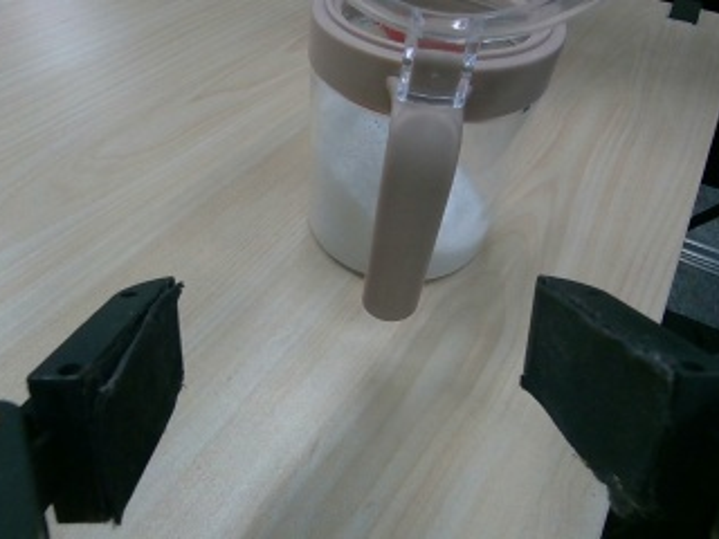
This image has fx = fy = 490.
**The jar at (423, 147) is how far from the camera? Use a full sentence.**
The range from the camera to the jar at (423, 147) is 12.2 cm.

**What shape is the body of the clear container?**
Roughly cylindrical.

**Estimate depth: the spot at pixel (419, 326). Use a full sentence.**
The distance from the camera to the spot at pixel (419, 326) is 18.8 cm.

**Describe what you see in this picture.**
Two black gripper fingers point toward a clear container of white granules with a beige handle and rim, standing on a light wood-grain table.

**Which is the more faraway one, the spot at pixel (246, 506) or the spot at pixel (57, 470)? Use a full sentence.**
Looking at the spot at pixel (246, 506) and the spot at pixel (57, 470), the one further back is the spot at pixel (246, 506).

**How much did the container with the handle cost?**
Can't tell from the photo.

